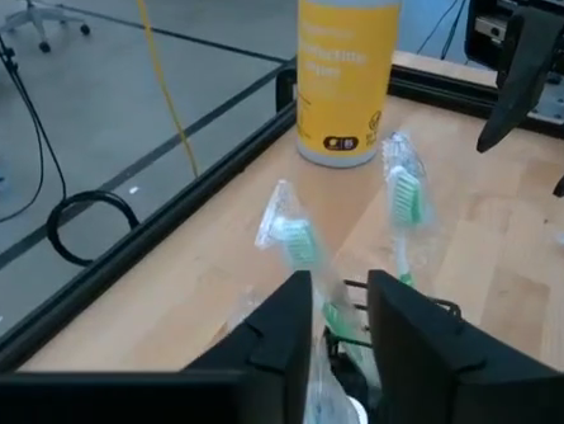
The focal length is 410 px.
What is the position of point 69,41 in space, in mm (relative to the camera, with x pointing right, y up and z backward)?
(-1606, 1288, -3143)

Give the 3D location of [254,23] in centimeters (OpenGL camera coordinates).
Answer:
(-22.8, 155.8, -339.8)

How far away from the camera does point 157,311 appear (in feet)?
1.168

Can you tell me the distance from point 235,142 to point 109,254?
5.771ft

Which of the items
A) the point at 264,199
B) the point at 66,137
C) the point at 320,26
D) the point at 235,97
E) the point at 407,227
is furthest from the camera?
the point at 235,97

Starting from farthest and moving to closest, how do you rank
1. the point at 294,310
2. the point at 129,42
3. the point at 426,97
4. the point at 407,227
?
the point at 129,42
the point at 426,97
the point at 407,227
the point at 294,310

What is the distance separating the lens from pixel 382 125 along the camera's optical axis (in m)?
0.577

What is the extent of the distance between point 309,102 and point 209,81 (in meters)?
2.323

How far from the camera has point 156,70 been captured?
9.047 feet

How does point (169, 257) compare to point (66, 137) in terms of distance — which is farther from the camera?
point (66, 137)

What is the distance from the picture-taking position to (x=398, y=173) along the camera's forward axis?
18.3cm

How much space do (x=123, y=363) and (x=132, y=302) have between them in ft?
0.187

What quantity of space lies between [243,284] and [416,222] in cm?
21.4

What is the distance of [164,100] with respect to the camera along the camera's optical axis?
2.444m

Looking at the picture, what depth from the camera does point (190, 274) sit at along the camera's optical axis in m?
0.385

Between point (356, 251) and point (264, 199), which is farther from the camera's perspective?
point (264, 199)

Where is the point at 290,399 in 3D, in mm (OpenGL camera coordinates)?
(1, -30, -66)

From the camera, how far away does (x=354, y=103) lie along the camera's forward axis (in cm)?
44.4

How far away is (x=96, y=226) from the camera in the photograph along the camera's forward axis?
64.53 inches

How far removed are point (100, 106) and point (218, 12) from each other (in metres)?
1.730

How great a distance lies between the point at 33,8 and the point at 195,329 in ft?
12.447

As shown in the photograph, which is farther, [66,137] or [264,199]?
[66,137]

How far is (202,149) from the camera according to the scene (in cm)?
206.3
